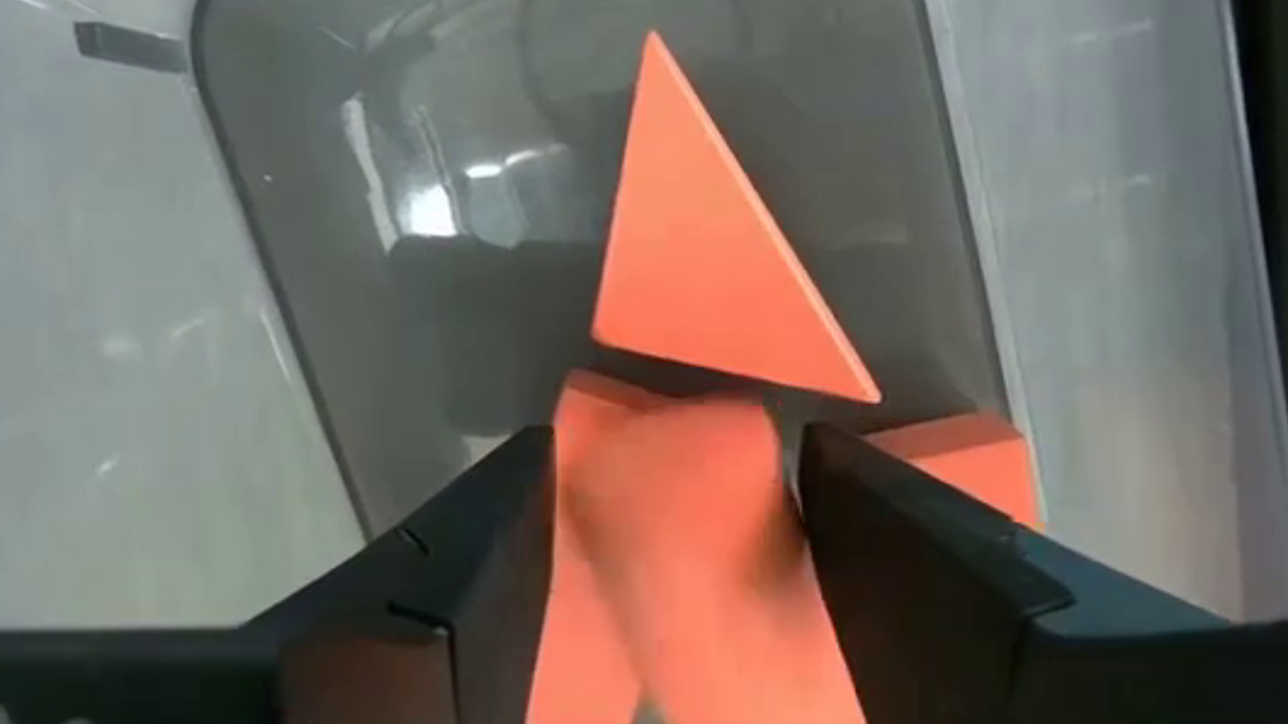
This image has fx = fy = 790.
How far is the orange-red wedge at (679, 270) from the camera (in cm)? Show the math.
True size ≈ 2.8 cm
Opposite edges: (593, 325), (770, 214)
Apparent size = √((770 − 593)² + (325 − 214)²) = 209 px
Distance from the camera = focal length × true size ÷ apparent size = 790 × 2.8 ÷ 209 = 10.6 cm
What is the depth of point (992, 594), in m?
0.064
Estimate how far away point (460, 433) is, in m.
0.149
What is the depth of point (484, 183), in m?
0.140
